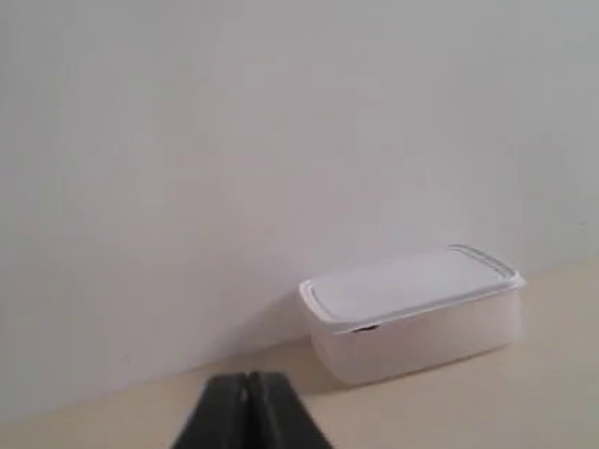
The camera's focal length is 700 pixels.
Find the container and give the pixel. <415, 314>
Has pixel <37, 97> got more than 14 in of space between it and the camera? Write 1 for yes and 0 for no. 1
